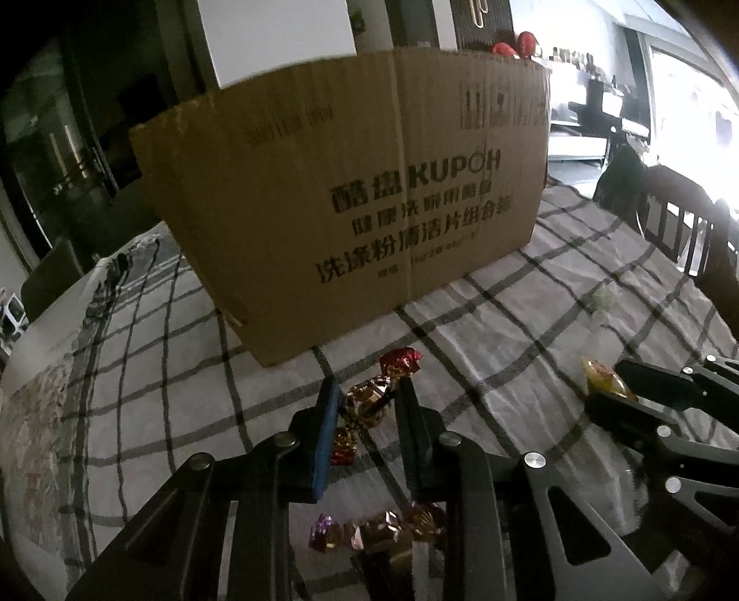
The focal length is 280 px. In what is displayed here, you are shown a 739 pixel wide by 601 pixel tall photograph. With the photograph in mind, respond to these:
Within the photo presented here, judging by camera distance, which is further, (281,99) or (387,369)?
(387,369)

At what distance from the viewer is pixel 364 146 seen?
0.332 feet

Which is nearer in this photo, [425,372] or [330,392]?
[330,392]

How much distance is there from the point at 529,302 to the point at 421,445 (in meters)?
0.14

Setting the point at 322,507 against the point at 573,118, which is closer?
the point at 322,507

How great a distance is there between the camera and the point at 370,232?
13.3cm

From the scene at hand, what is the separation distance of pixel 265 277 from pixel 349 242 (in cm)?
4.3

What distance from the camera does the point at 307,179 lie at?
0.332ft

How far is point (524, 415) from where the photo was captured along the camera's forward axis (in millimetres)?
124

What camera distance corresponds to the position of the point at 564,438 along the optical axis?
4.32 inches

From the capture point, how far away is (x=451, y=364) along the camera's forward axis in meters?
0.15

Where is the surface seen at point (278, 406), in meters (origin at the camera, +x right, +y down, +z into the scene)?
(-0.050, 0.053, 0.151)

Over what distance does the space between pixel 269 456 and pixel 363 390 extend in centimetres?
5.7

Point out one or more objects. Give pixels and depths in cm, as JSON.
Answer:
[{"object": "brown cardboard box", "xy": [342, 204], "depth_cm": 11.6}, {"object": "red-gold foil candy", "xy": [370, 402], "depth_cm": 11.7}]

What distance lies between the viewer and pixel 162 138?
2.50 inches

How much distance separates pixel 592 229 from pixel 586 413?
0.688 feet

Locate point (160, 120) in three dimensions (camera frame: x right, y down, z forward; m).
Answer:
(-0.069, -0.065, 0.059)

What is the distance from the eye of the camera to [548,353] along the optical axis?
0.14m
